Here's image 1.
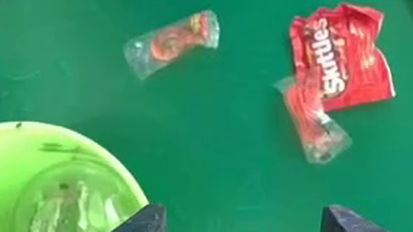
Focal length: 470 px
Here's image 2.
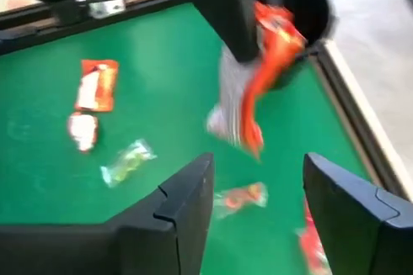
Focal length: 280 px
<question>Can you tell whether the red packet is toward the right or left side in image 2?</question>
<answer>left</answer>
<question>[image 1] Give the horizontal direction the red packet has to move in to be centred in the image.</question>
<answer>left</answer>
